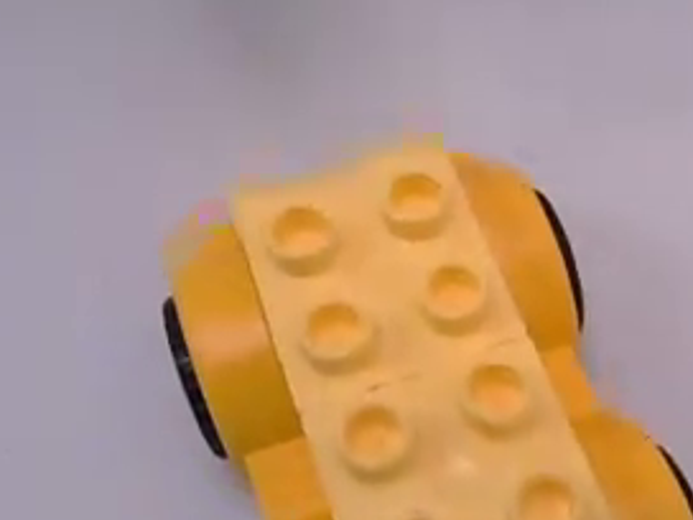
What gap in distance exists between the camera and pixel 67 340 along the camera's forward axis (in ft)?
0.605

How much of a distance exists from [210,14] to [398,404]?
127mm

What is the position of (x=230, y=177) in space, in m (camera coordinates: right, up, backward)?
(-0.021, 0.015, -0.200)

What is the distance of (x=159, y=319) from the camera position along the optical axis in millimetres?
184

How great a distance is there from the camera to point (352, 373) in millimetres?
129

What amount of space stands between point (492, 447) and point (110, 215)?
10.4 centimetres

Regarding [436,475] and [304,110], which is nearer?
[436,475]

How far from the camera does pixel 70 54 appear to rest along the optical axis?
0.224 meters

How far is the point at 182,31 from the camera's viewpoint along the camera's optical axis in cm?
22.4

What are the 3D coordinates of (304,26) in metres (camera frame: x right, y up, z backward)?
(-0.008, 0.048, -0.221)

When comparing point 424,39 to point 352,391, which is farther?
point 424,39

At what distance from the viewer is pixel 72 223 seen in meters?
0.199

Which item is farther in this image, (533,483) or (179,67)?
(179,67)

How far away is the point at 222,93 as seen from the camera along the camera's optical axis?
213 mm

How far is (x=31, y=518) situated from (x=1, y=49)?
105 mm

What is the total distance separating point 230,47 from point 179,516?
0.102m

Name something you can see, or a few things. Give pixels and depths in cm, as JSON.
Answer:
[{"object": "studded yellow car", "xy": [447, 483], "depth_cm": 11.9}]

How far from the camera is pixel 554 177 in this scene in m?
0.191
